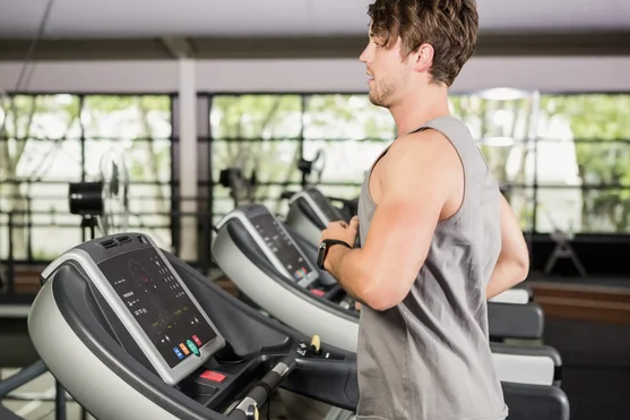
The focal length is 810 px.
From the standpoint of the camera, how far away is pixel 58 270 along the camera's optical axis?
4.50ft

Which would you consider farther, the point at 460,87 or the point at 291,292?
the point at 460,87

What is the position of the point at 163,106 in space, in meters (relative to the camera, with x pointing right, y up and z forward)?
(-1.86, 1.27, 9.93)

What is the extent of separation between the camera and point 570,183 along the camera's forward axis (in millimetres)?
9629

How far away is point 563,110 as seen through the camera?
974 centimetres

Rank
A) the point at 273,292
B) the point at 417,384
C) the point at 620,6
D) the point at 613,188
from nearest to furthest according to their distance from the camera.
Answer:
the point at 417,384
the point at 273,292
the point at 620,6
the point at 613,188

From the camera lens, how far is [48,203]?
10.2m

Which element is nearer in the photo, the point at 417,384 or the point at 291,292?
the point at 417,384

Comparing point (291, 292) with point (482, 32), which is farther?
point (482, 32)

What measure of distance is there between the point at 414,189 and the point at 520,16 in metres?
4.28

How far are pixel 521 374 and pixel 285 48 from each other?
8.05 meters

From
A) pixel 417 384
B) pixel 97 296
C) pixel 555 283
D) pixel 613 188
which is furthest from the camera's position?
pixel 613 188

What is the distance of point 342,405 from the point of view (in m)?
1.68

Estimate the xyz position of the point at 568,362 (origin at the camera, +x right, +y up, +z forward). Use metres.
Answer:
(1.51, -0.91, 4.83)

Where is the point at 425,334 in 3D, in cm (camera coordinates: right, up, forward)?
(16, -18, 116)

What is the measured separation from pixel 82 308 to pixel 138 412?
0.19m

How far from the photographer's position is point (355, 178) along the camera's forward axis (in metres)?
9.68

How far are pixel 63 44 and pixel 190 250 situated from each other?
9.83 feet

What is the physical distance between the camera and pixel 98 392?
1.25 metres

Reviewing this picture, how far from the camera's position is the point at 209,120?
9.70 m

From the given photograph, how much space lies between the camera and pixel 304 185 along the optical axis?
13.6ft

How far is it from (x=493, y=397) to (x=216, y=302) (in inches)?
29.4

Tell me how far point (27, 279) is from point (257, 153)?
3.03m
